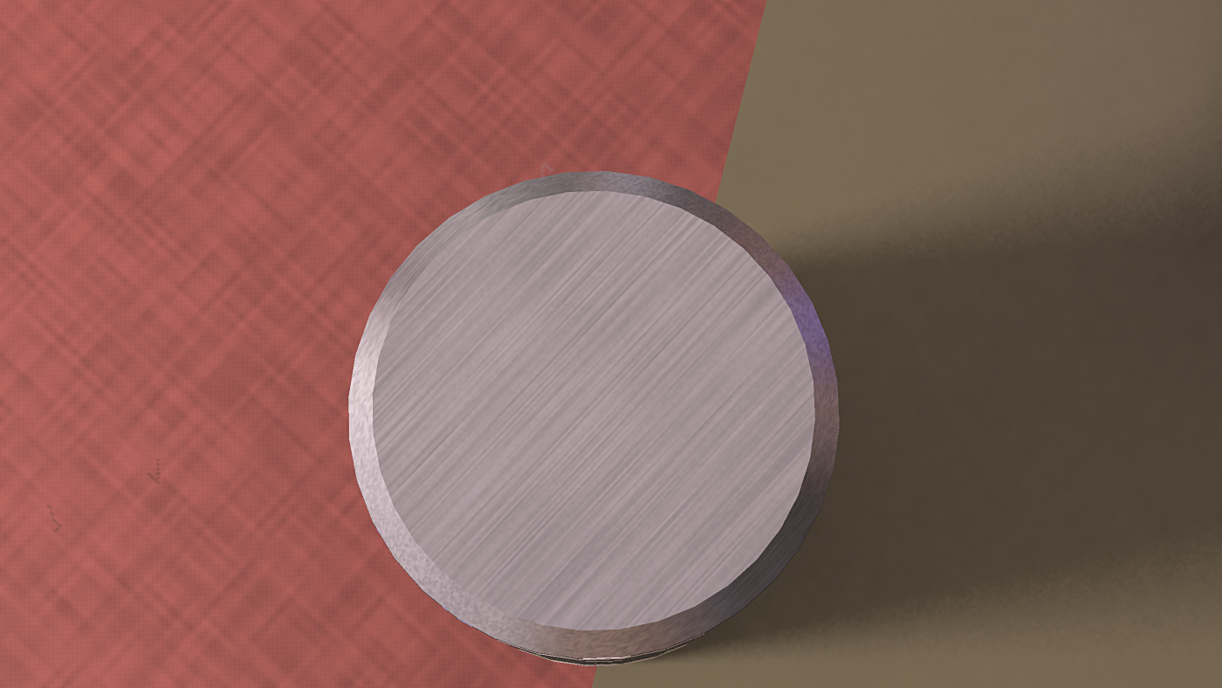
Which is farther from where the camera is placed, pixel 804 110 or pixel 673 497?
pixel 804 110

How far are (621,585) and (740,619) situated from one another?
0.369 feet

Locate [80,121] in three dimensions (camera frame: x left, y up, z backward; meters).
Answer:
(0.108, 0.045, -0.451)

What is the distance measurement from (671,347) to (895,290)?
0.12 metres

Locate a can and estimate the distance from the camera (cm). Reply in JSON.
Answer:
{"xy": [593, 416], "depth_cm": 33.0}

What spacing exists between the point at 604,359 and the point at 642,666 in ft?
0.39

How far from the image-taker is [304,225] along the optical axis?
1.469 ft

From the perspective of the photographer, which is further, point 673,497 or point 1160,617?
point 1160,617

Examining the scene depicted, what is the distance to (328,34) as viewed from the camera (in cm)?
45.4

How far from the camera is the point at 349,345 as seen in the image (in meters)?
0.44

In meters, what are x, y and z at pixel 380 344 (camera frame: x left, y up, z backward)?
(0.035, 0.000, -0.332)

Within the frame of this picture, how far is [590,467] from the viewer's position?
0.33m

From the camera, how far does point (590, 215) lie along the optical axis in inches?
13.19

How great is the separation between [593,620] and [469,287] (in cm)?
5.3

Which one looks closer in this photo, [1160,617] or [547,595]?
[547,595]

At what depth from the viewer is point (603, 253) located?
1.096 ft

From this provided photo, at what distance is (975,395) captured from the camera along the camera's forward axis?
442mm

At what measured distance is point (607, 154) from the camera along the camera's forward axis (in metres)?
0.45
